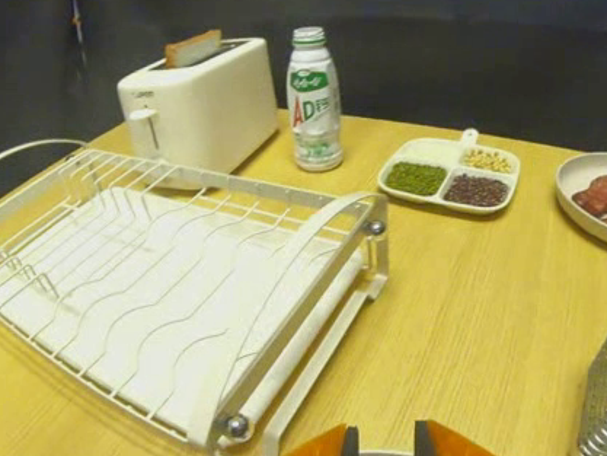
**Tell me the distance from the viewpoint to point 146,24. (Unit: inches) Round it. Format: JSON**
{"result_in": 34}

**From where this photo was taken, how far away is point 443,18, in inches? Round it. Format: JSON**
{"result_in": 26}

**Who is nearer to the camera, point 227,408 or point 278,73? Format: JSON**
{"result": "point 227,408"}

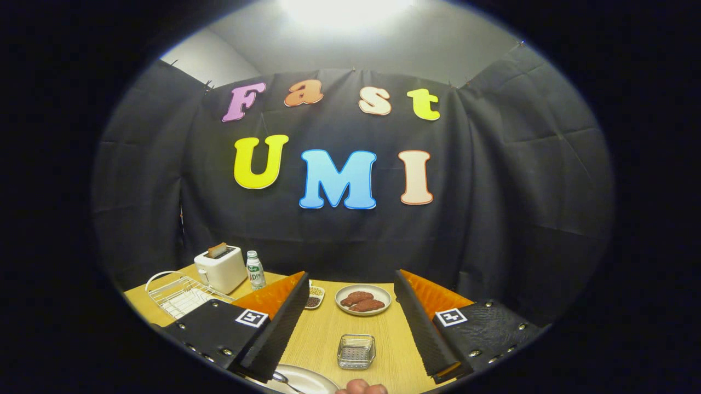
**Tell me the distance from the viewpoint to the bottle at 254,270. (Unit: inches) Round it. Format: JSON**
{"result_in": 21}

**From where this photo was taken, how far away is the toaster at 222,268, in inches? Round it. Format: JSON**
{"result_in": 18}

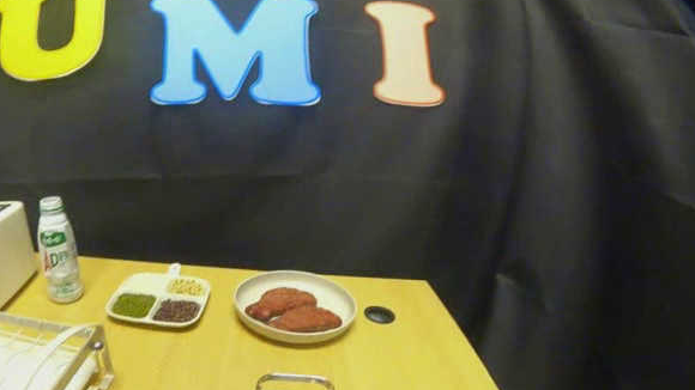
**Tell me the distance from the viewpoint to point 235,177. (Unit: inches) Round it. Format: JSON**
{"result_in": 32}

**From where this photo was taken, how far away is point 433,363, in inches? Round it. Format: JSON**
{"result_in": 21}

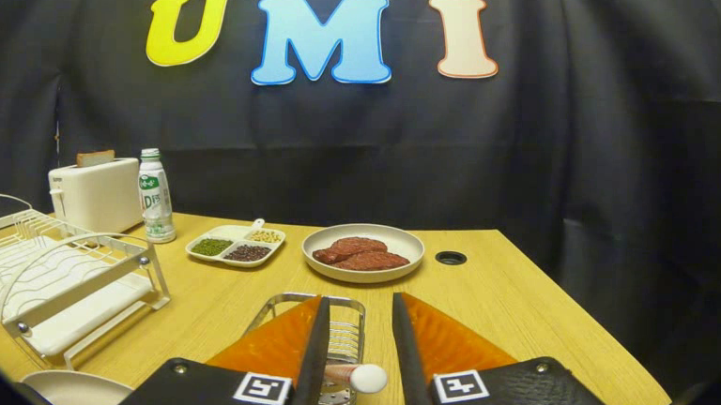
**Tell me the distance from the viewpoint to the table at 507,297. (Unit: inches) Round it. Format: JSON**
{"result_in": 14}

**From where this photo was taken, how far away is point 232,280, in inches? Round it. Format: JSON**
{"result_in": 16}

